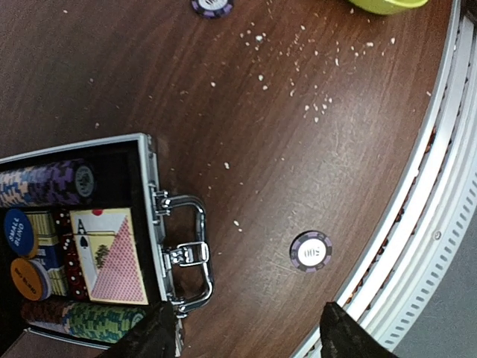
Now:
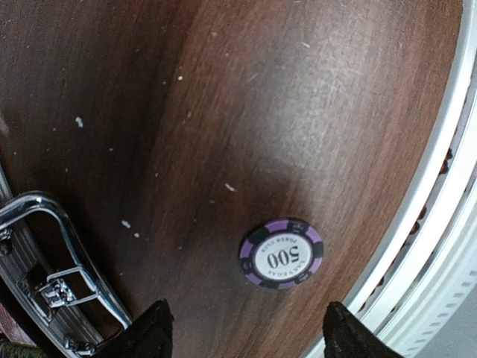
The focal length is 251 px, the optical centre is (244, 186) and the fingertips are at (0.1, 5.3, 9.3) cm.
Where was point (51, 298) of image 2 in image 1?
[176, 258]
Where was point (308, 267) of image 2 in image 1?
[323, 260]
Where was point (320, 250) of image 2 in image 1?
[330, 251]
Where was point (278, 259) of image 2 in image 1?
[309, 253]
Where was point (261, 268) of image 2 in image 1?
[301, 256]
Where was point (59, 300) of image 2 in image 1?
[180, 261]
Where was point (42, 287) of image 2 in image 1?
[172, 250]
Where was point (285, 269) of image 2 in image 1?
[312, 259]
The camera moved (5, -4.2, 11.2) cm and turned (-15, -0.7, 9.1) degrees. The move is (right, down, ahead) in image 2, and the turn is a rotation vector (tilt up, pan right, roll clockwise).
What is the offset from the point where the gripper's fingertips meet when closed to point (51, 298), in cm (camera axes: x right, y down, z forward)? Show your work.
Match in image 1: (176, 258)
Lens distortion: too large to triangulate
Depth ≈ 9.3 cm
Right of the camera ≈ -9.9 cm
Down from the camera ≈ 5.7 cm
From the fingertips = (right, down, depth) − fingertips = (-9.9, 5.7, 9.3) − (0.1, 5.3, 9.3) = (-10.0, 0.4, 0.0) cm
Would the fingertips close on that exact spot? no
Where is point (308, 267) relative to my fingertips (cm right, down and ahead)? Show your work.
Match in image 1: (323, 260)
Lens distortion: small
With the camera's turn undone = (323, 260) rotated by (15, 0.7, -9.1) degrees = (329, 180)
Disparity in y = 180 − 267 = -87 px
Pixels from centre = 180 − 186 = -6 px
Depth = (focal length × move down − pixels from centre × move ahead) ÷ disparity = (251 × (-4.2) − (-6) × 11.2) ÷ (-87) = (-1054.2 − (-67.2)) ÷ (-87) = -987 ÷ (-87) = 11.3 cm
Right of the camera ≈ 3.0 cm
Down from the camera ≈ 3.8 cm
From the fingertips = (right, down, depth) − fingertips = (3.0, 3.8, 11.3) − (0.1, 5.3, 9.3) = (2.9, -1.5, 2.0) cm
Would the fingertips close on that exact spot? no
